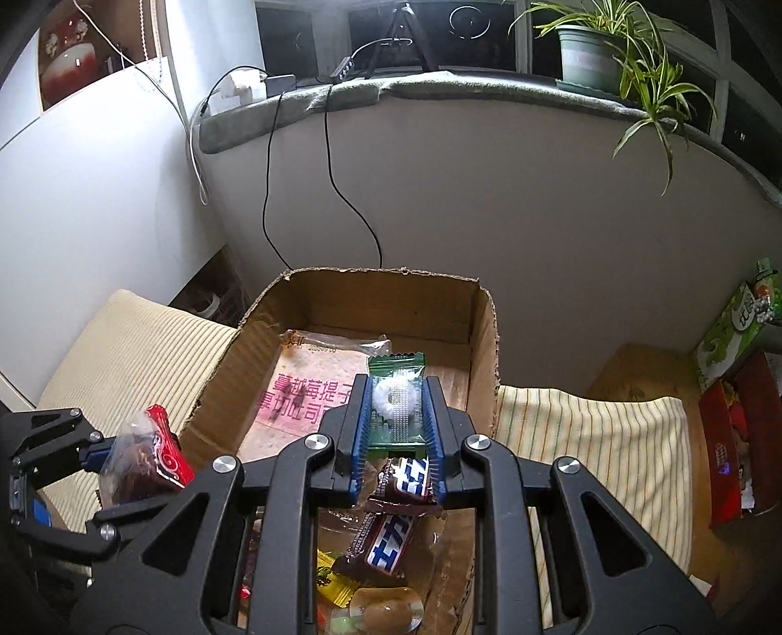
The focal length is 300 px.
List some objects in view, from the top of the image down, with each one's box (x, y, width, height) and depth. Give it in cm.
cardboard box: [180, 269, 319, 366], 23.5 cm
pink bread package: [238, 331, 153, 132], 19.5 cm
brown candy bar: [365, 458, 74, 58], 13.7 cm
brown candy bar: [332, 513, 84, 74], 11.7 cm

